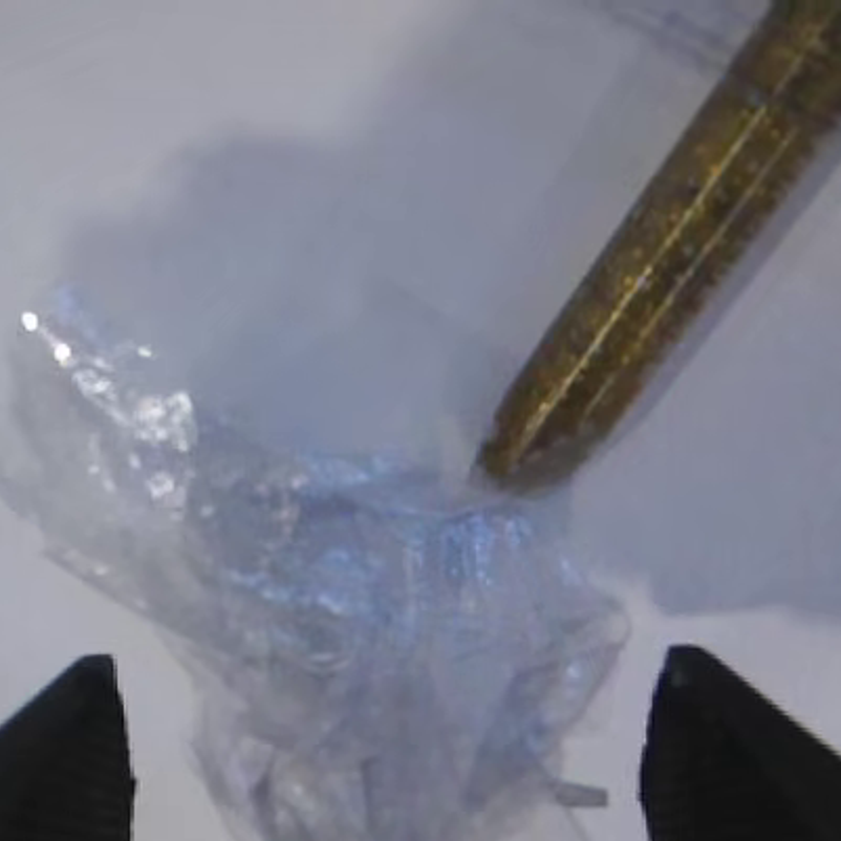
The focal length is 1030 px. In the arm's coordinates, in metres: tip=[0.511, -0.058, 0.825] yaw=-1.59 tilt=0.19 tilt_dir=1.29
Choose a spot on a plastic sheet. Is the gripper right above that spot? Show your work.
Plastic sheet: pixel (324, 672)
Spot straight below the gripper: (418, 553)
Gap right in the picture ≈ -0.015 m
Gap up in the picture ≈ -0.021 m
Picture right, in the arm's axes = (cos(yaw), sin(yaw)) = (cos(-1.59), sin(-1.59)) = (-0.019, -1.000)
Picture up, in the arm's axes = (-sin(yaw), cos(yaw)) = (1.000, -0.019)
Move = gap right · picture right + gap up · picture up = -0.015 · (-0.019, -1.000) + (-0.021) · (1.000, -0.019) = (-0.021, 0.015) m
Target = tip + move = (0.511, -0.058) + (-0.021, 0.015) = (0.490, -0.043) m
Length of the move = √((-0.021)² + 0.015²) = 0.026 m
Lined up (within 0.02 m)? 0.026 ≥ 0.02, so no
